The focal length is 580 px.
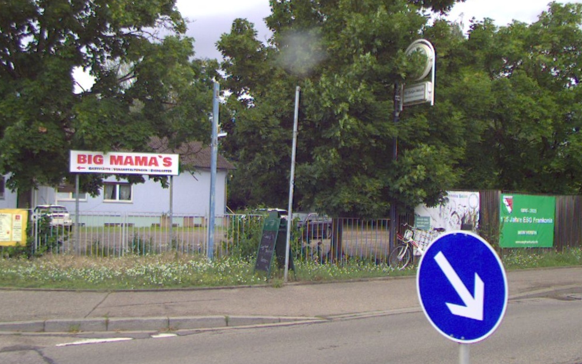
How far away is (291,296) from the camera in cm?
937

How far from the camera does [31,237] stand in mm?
12898

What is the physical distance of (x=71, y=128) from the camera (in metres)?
13.6

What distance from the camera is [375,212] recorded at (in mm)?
14387

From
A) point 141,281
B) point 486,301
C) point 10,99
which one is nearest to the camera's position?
point 486,301

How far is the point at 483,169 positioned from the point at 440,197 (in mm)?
4502

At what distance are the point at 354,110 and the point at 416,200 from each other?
3.43m

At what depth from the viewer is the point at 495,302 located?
311 cm

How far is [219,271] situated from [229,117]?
668 centimetres

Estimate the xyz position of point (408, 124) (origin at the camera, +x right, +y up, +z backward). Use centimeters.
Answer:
(269, 127, -1375)

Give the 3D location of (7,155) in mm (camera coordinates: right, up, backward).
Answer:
(-6174, 557, -12182)

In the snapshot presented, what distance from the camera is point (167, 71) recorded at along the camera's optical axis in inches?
498

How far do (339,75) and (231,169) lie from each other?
134ft

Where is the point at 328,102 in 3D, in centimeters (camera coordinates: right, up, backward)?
(81, 172, -1328)

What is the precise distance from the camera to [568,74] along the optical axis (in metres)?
21.2

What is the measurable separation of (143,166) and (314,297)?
5.80 meters

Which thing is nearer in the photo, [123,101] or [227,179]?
[123,101]

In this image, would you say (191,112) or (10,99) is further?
(191,112)

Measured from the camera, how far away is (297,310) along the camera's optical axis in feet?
27.8

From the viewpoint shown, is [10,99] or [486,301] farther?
[10,99]

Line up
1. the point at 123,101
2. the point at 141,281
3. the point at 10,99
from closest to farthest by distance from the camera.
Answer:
the point at 141,281 < the point at 10,99 < the point at 123,101

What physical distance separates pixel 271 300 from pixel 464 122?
948cm

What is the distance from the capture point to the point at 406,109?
14921mm
